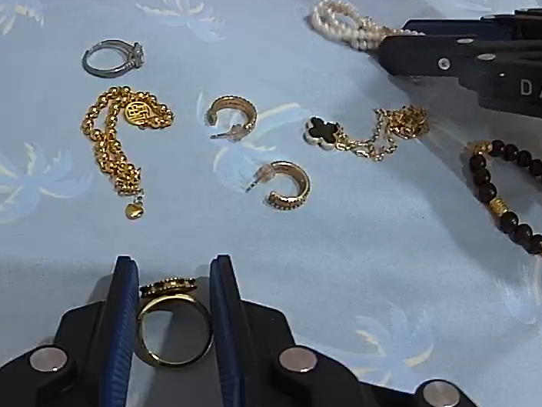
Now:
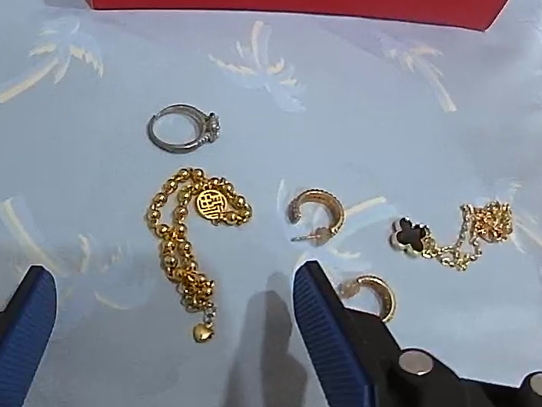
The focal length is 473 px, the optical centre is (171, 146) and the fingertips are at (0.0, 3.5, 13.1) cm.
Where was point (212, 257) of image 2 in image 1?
[139, 152]
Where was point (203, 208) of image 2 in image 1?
[130, 115]
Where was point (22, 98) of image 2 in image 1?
out of view
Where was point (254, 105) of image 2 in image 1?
[176, 37]
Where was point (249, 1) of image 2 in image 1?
out of view
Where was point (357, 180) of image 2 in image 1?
[271, 91]
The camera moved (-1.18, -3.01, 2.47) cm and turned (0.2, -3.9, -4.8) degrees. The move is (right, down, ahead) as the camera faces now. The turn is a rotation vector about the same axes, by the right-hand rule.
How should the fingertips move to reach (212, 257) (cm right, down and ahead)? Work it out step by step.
Same point in image 1: (139, 152)
Lens distortion: small
Without the rotation = (139, 152) rotated by (-0.2, 3.9, 4.8) degrees = (171, 152)
Parallax in y = 152 - 257 = -105 px
Pixels from centre = 152 - 146 = 6 px
Depth = (focal length * move down - pixels from centre * move ahead) / parallax = (473 * (-3.01) - 6 * 2.47) / (-105) = (-1423.73 - 14.82) / (-105) = -1438.55 / (-105) = 13.7 cm
Right of the camera = (x - centre x) * depth / focal length = (212 - 171) * 13.7 / 473 = 1.2 cm
Down from the camera = (y - centre y) * depth / focal length = (257 - 146) * 13.7 / 473 = 3.2 cm
From the fingertips = (right, down, depth) - fingertips = (1.2, 3.2, 13.7) - (0.0, 3.5, 13.1) = (1.2, -0.3, 0.6) cm
Between the fingers? maybe
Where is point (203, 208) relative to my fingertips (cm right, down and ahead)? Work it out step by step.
Same point in image 1: (130, 115)
Lens distortion: small
Without the rotation = (130, 115) rotated by (-0.2, 3.9, 4.8) degrees = (165, 115)
Parallax in y = 115 - 208 = -93 px
Pixels from centre = 115 - 146 = -31 px
Depth = (focal length * move down - pixels from centre * move ahead) / parallax = (473 * (-3.01) - (-31) * 2.47) / (-93) = (-1423.73 - (-76.57)) / (-93) = -1347.16 / (-93) = 14.5 cm
Right of the camera = (x - centre x) * depth / focal length = (203 - 171) * 14.5 / 473 = 1.0 cm
Down from the camera = (y - centre y) * depth / focal length = (208 - 146) * 14.5 / 473 = 1.9 cm
From the fingertips = (right, down, depth) - fingertips = (1.0, 1.9, 14.5) - (0.0, 3.5, 13.1) = (1.0, -1.6, 1.4) cm
Between the fingers? no
